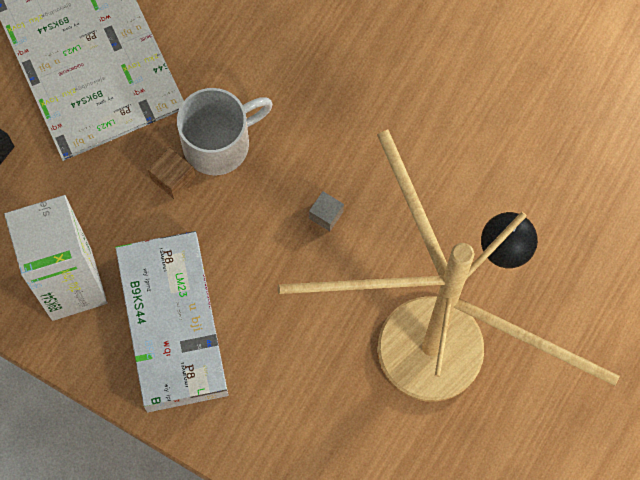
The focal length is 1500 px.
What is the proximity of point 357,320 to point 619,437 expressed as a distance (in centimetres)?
32.2

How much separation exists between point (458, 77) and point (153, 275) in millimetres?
441

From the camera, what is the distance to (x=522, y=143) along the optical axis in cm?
178.8

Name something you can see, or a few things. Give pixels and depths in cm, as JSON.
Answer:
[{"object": "ball", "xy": [513, 242], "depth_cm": 148.2}]

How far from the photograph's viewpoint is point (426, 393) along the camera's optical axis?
168.4cm

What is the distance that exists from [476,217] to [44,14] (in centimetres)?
57.7

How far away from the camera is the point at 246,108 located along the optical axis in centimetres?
172.7

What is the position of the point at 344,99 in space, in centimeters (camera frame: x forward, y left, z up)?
(180.4, -2.9, 16.8)

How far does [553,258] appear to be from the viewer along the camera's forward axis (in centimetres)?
174.6

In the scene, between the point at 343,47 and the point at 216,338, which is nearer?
the point at 216,338

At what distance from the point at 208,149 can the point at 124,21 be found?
194mm

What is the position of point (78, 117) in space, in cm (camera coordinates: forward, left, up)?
(178.5, 28.7, 14.5)

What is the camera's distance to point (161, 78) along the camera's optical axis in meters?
1.800

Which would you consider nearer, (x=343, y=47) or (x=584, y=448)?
(x=584, y=448)

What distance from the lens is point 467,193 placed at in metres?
1.769

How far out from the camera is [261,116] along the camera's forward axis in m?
1.769

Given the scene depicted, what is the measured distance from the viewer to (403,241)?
5.746 feet
